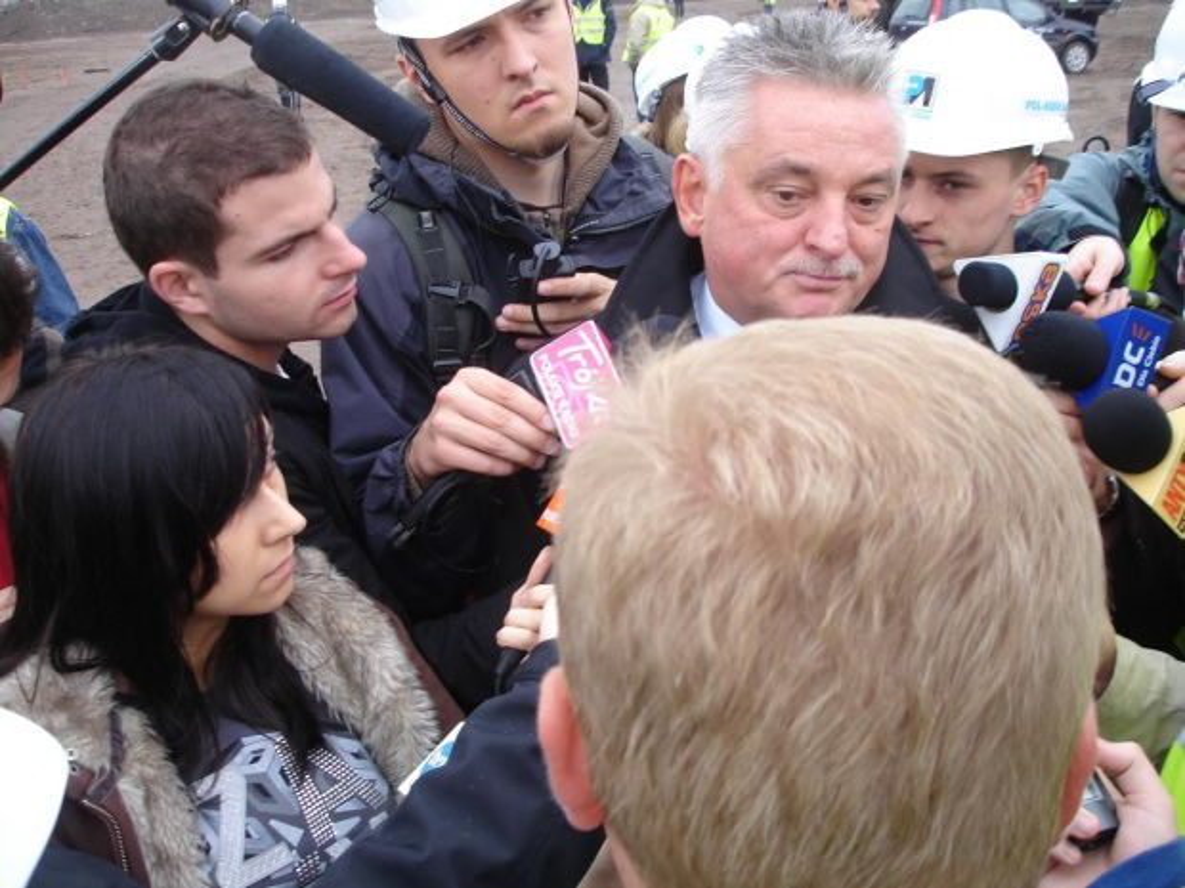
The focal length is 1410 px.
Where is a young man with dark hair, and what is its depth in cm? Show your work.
Position in the image: (249, 293)
Edges: (163, 86), (444, 717)
Apparent span = √((444 − 163)² + (717 − 86)²) = 691 px
Actual span ≈ 74.7 cm
Depth = focal length × actual span / apparent span = 1410 × 74.7 / 691 = 152.4 cm
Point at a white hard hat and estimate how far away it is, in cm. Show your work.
Position in the image: (981, 86)
Edges: (899, 73), (1069, 98)
Apparent span = √((1069 − 899)² + (98 − 73)²) = 172 px
Actual span ≈ 20.1 cm
Depth = focal length × actual span / apparent span = 1410 × 20.1 / 172 = 164.8 cm
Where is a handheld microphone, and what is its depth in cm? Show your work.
Position in the image: (1092, 350)
Edges: (1010, 354), (1163, 348)
Apparent span = √((1163 − 1010)² + (354 − 348)²) = 153 px
Actual span ≈ 14.1 cm
Depth = focal length × actual span / apparent span = 1410 × 14.1 / 153 = 129.9 cm
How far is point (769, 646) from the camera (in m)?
0.85
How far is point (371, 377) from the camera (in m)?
1.62
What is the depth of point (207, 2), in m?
1.38
